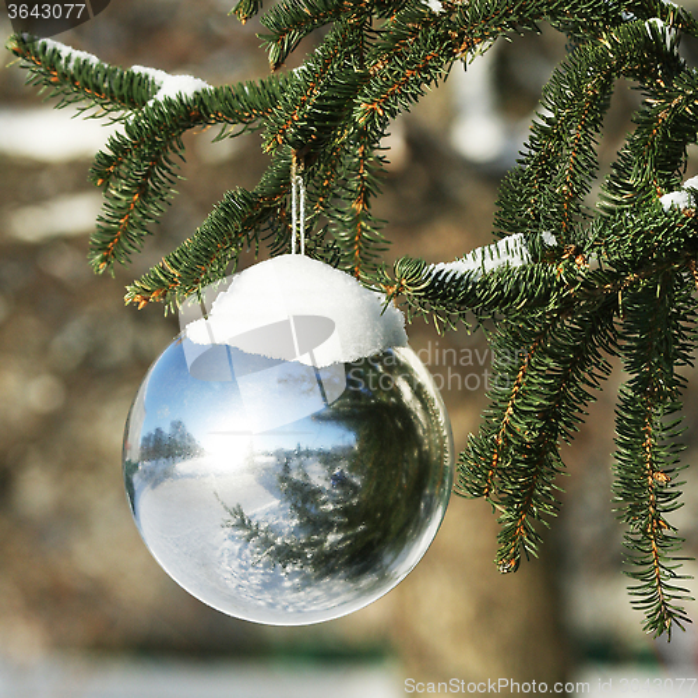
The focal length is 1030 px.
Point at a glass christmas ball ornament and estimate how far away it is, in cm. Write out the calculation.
Position in the image: (288, 448)
Edges: (274, 624), (305, 258)
Size in pixels = sqrt((305 - 274)**2 + (624 - 258)**2) = 367 px
True size ~ 8.6 cm
Distance from the camera = focal length * true size / size in pixels = 1030 * 8.6 / 367 = 24.1 cm
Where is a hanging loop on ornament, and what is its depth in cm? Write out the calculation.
Position in the image: (298, 208)
Edges: (295, 154), (300, 253)
Size in pixels = sqrt((300 - 295)**2 + (253 - 154)**2) = 99 px
True size ~ 2.7 cm
Distance from the camera = focal length * true size / size in pixels = 1030 * 2.7 / 99 = 28.1 cm
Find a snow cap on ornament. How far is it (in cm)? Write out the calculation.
Position in the image: (298, 316)
Edges: (180, 313), (404, 318)
Size in pixels = sqrt((404 - 180)**2 + (318 - 313)**2) = 224 px
True size ~ 5.3 cm
Distance from the camera = focal length * true size / size in pixels = 1030 * 5.3 / 224 = 24.4 cm
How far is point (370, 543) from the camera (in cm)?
24.2
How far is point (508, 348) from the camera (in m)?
0.286
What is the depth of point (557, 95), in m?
0.286
